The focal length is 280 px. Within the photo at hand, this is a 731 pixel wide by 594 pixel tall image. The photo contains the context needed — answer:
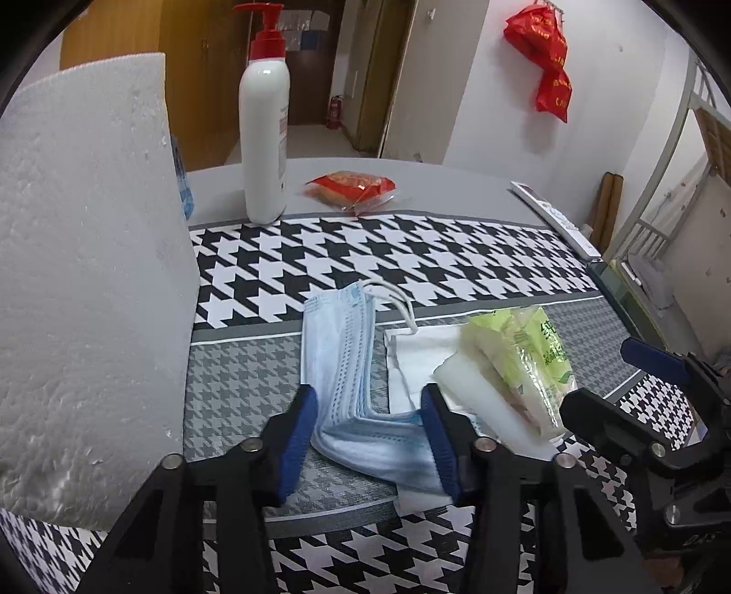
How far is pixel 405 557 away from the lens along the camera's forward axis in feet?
0.317

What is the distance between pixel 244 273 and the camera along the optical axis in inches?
7.53

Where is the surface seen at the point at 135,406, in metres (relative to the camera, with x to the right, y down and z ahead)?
(-0.086, 0.033, 0.074)

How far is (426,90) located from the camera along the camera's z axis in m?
1.096

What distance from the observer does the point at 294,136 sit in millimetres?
2522

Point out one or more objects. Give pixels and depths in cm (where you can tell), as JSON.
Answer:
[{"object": "folded white tissue", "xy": [415, 352], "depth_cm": 16.3}, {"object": "green tissue pack", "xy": [525, 357], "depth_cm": 13.6}, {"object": "big white foam block", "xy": [82, 273]}, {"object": "white foam strip", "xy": [475, 392], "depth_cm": 14.5}]

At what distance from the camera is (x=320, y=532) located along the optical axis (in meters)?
0.101

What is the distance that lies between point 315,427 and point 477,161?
4.620ft

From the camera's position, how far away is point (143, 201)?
0.084 metres

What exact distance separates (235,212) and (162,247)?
148 millimetres

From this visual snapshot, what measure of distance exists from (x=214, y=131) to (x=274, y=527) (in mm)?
2309

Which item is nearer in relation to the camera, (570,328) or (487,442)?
(487,442)

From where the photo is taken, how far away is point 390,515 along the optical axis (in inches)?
4.35

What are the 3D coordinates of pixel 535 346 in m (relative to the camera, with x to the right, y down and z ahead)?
(0.093, 0.015, 0.135)

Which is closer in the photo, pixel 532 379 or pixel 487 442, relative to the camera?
pixel 487 442

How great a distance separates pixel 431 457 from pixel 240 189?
1.011 ft

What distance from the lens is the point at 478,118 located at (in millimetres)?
946

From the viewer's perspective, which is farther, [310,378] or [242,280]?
[242,280]
